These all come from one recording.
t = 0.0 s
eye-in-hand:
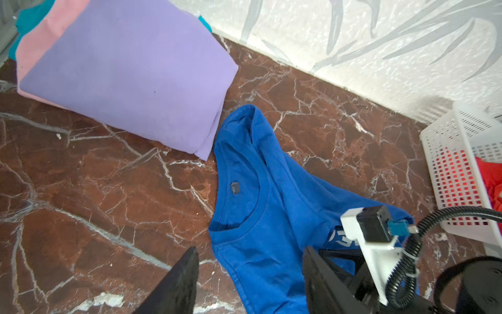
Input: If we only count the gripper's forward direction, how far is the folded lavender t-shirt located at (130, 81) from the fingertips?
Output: 19.6 cm
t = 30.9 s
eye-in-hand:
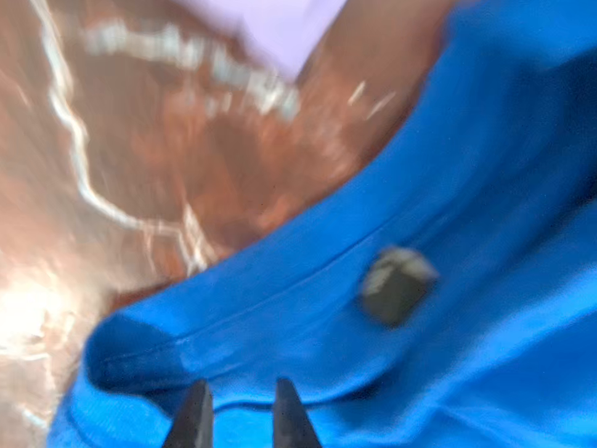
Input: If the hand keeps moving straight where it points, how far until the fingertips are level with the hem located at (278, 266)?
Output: 2.9 cm
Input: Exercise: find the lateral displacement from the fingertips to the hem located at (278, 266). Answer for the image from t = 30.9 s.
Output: 1.2 cm right
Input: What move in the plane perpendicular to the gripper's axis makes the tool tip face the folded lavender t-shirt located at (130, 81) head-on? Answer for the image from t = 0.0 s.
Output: 15.9 cm left / 6.6 cm up
